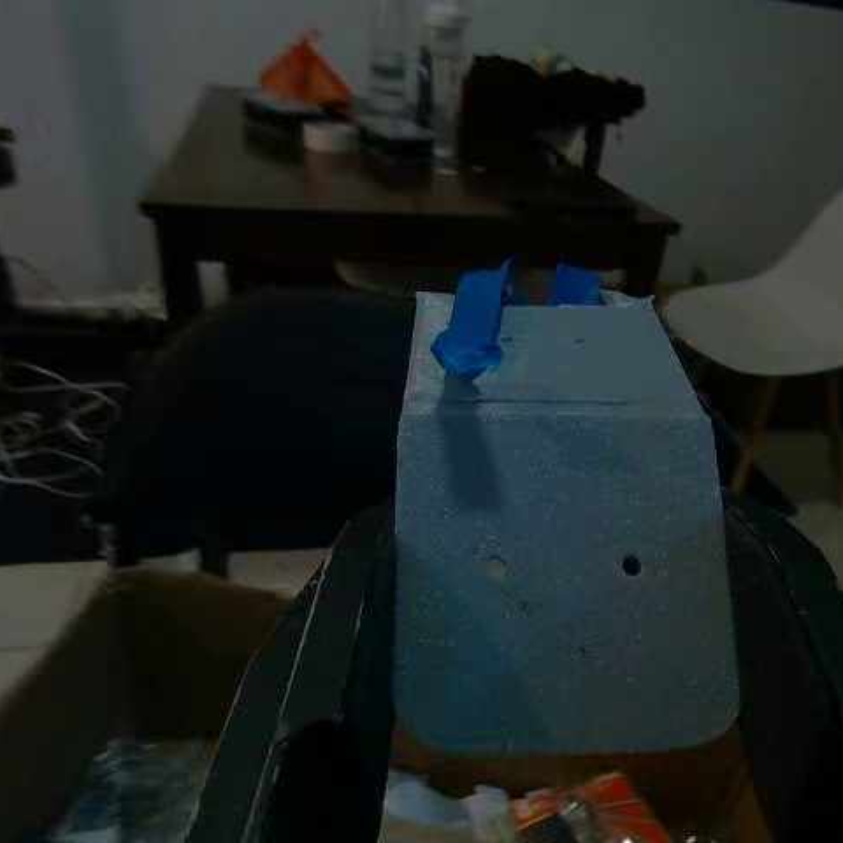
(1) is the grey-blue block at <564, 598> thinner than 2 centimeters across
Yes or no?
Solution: no
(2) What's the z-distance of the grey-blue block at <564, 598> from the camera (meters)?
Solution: The depth is 0.092 meters.
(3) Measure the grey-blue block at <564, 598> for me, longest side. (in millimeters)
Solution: around 69 millimeters
